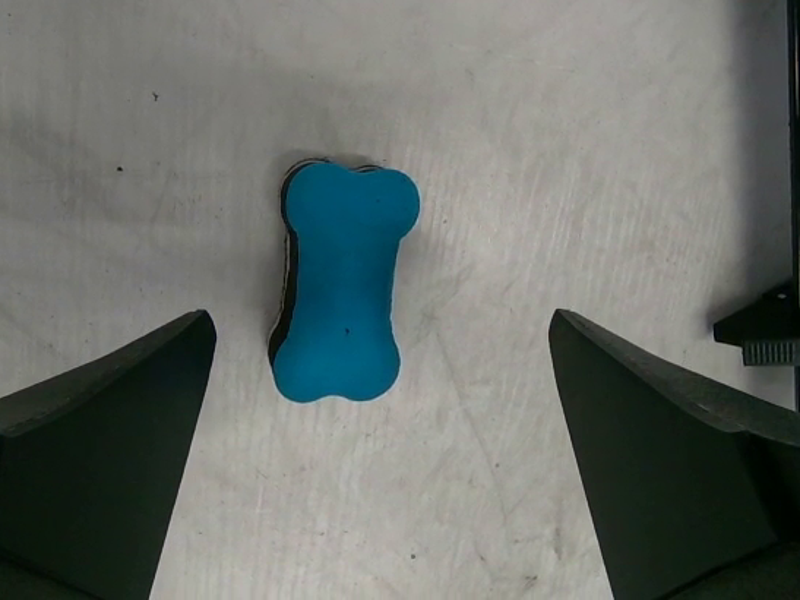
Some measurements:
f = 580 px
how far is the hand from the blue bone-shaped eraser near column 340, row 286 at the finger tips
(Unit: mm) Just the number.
22
